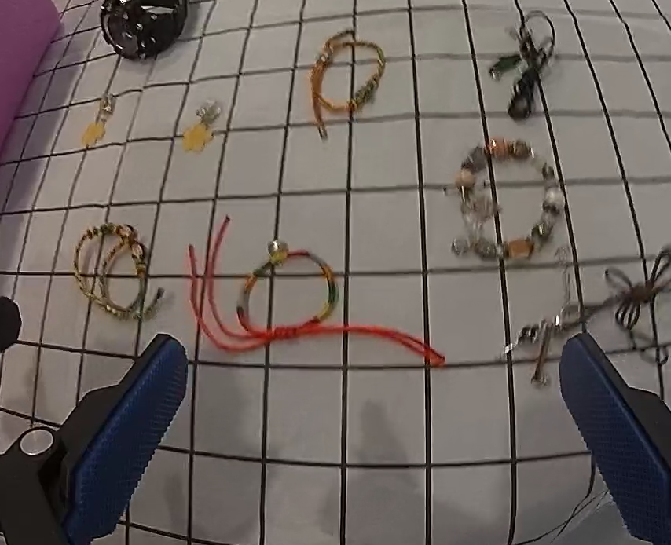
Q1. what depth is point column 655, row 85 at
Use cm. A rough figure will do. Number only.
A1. 24

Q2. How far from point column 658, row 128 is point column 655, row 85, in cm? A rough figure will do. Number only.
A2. 4

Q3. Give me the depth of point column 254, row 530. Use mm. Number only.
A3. 209

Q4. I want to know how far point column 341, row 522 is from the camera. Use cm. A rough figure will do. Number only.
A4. 20

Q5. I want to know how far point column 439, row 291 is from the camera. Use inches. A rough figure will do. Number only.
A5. 9

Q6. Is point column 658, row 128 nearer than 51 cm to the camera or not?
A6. Yes

